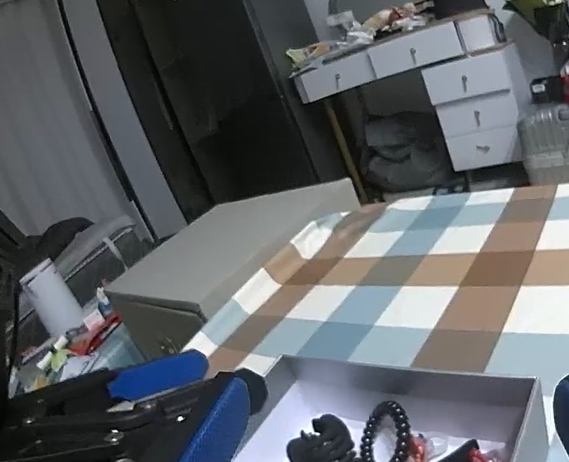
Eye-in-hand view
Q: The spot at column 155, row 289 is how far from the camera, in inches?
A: Somewhere near 26.1 in.
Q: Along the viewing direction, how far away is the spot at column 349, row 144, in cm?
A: About 221.6 cm.
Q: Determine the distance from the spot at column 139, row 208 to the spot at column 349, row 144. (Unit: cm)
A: About 194.9 cm.
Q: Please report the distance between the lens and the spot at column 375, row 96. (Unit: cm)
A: About 224.4 cm from the camera.
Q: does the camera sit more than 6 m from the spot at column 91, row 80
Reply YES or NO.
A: NO
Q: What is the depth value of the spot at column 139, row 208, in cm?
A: It's 340.2 cm away.
